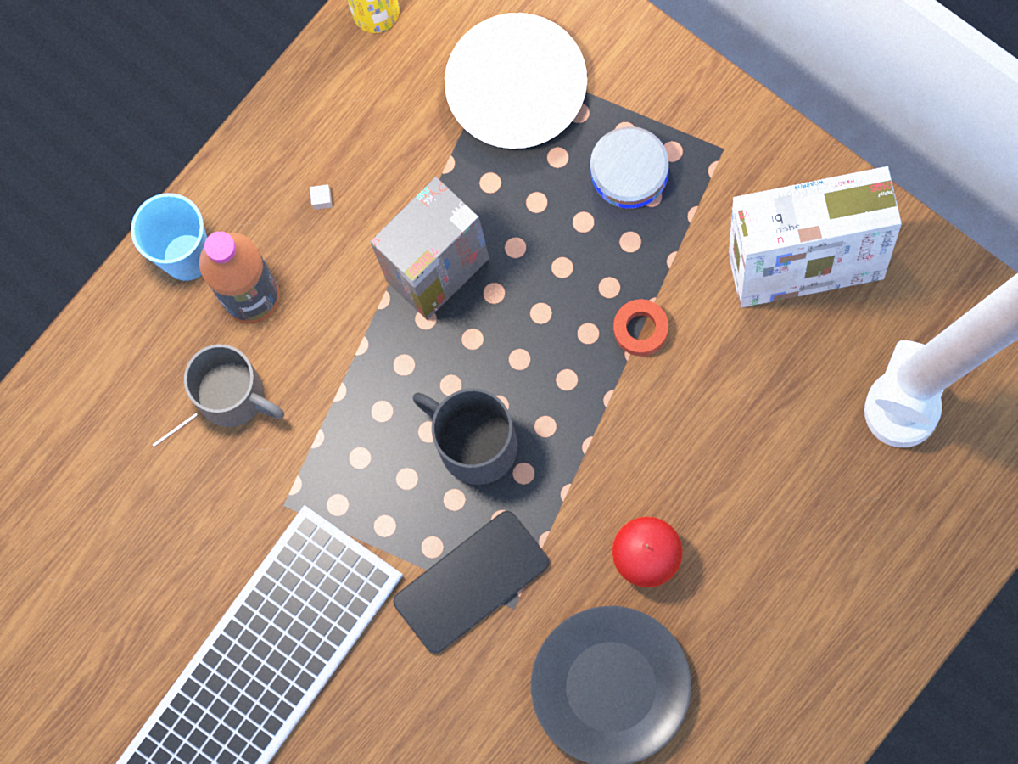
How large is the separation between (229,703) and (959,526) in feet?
2.603

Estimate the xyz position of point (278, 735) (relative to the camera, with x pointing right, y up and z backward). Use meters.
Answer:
(-0.242, -0.371, -2.677)

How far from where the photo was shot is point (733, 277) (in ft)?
9.089

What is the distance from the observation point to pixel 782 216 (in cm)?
255.8

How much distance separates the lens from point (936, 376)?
2438mm

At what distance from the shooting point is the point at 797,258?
102.54 inches

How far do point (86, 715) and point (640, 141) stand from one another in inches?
33.71

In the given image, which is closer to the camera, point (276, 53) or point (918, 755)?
point (918, 755)

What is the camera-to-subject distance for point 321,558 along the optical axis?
8.899 feet

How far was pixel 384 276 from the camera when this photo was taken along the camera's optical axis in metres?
2.768

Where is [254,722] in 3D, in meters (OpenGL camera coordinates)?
(-0.267, -0.358, -2.681)

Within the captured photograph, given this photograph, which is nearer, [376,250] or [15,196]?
[376,250]

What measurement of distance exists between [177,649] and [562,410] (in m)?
0.484

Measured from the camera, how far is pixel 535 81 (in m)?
2.829

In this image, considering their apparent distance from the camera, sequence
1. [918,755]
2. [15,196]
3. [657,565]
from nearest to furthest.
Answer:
[657,565], [918,755], [15,196]

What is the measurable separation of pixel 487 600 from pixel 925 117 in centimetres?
73.6

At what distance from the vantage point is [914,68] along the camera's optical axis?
275.0 cm
